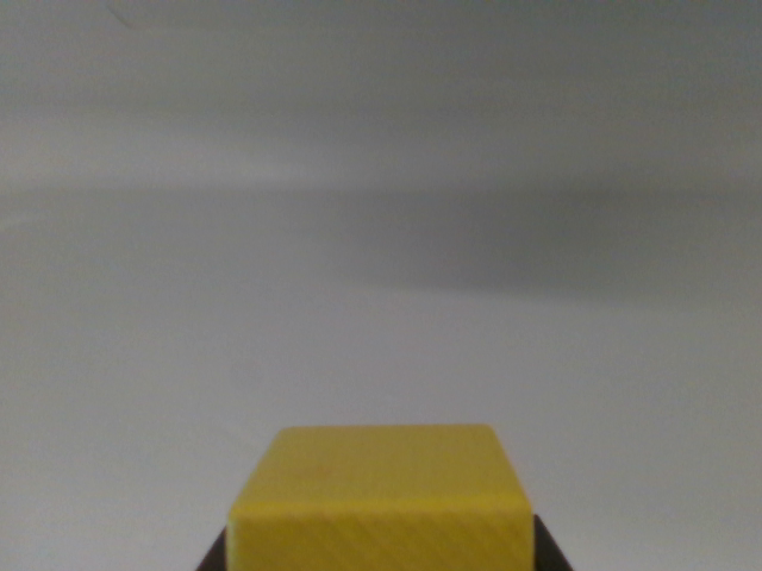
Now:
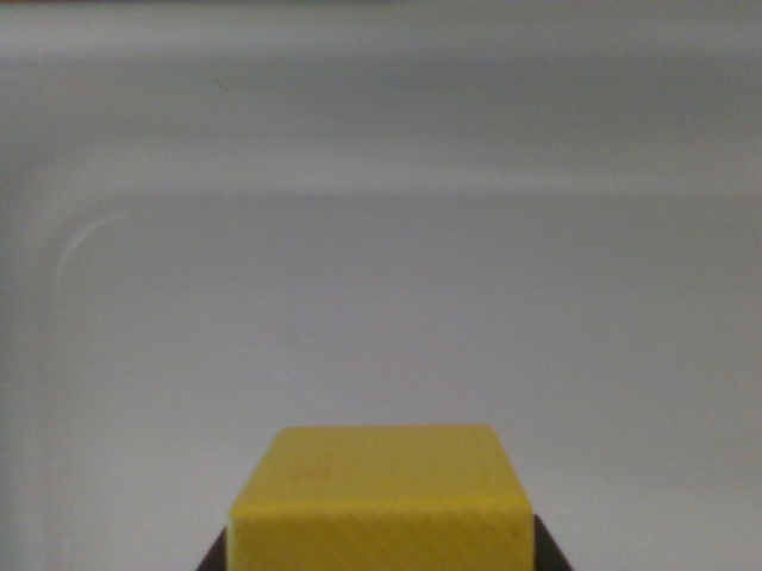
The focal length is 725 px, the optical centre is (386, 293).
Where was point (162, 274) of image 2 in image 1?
[77, 298]
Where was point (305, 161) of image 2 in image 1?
[269, 145]
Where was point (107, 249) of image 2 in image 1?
[3, 264]
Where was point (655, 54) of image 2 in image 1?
out of view
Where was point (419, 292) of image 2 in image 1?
[425, 322]
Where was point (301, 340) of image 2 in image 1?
[266, 387]
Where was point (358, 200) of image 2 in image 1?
[342, 198]
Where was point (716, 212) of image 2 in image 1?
out of view
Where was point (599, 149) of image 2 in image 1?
[672, 129]
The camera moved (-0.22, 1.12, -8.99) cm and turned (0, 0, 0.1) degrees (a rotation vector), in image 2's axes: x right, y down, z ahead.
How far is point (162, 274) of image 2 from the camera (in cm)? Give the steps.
Match in image 1: (77, 298)
Lens distortion: small
Without the rotation = (77, 298) rotated by (0, 0, -0.1) degrees = (77, 299)
Disparity in x = 77 - 162 = -85 px
Pixels from centre = 77 - 386 = -309 px
Depth = (focal length · move right - pixels from centre · move ahead) / disparity = (725 · (-0.22) - (-309) · (-8.99)) / (-85) = (-159.5 - 2777.91) / (-85) = -2937.41 / (-85) = 34.6 cm
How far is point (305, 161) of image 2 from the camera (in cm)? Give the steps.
Match in image 1: (269, 145)
Lens distortion: small
Without the rotation = (269, 145) rotated by (0, 0, -0.1) degrees = (269, 145)
Disparity in x = 269 - 305 = -36 px
Pixels from centre = 269 - 386 = -117 px
Depth = (focal length · move right - pixels from centre · move ahead) / disparity = (725 · (-0.22) - (-117) · (-8.99)) / (-36) = (-159.5 - 1051.83) / (-36) = -1211.33 / (-36) = 33.6 cm
